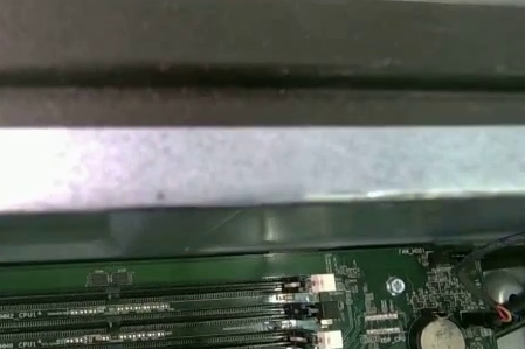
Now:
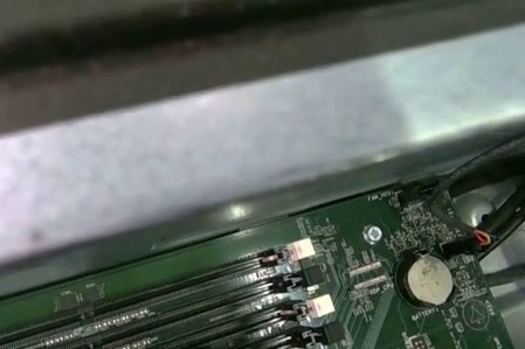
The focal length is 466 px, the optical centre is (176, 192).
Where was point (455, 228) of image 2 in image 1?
[479, 299]
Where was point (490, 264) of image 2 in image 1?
[508, 344]
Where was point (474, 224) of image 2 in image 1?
[499, 301]
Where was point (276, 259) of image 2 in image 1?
[298, 287]
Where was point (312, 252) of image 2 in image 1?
[333, 288]
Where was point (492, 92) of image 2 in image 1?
[494, 169]
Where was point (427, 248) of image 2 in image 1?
[446, 311]
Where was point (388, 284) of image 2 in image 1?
[400, 337]
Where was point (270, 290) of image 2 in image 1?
[286, 314]
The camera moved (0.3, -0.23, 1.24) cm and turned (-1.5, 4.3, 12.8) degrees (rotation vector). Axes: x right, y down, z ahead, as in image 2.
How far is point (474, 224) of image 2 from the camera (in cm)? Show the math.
In image 1: (499, 301)
Lens distortion: too large to triangulate
Estimated depth ≈ 21.4 cm
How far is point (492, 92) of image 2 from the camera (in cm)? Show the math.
In image 1: (494, 169)
Lens distortion: small
Without the rotation = (494, 169) rotated by (1.5, -4.3, -12.8) degrees = (433, 95)
Disparity in x = 433 - 492 = -59 px
Pixels from centre = 433 - 176 = 257 px
Depth = (focal length × move right - pixels from centre × move ahead) / disparity = (466 × 0.3 - 257 × 1.24) / (-59) = (139.8 - 318.68) / (-59) = -178.88 / (-59) = 3.0 cm
